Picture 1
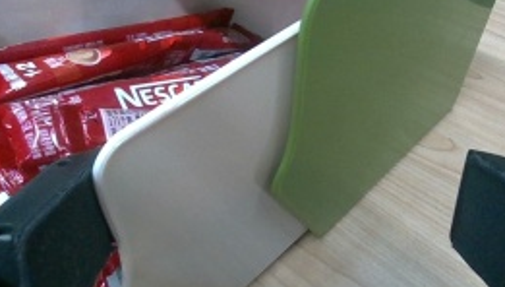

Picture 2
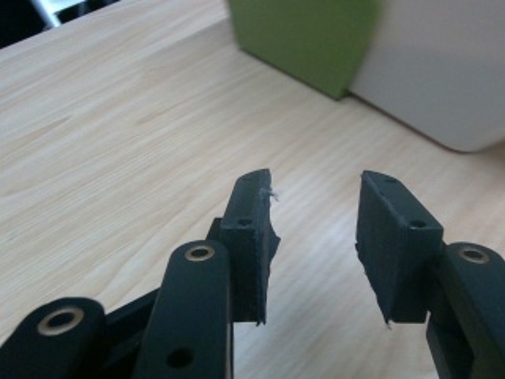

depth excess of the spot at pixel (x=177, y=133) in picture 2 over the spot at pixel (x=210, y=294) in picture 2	17.5 cm
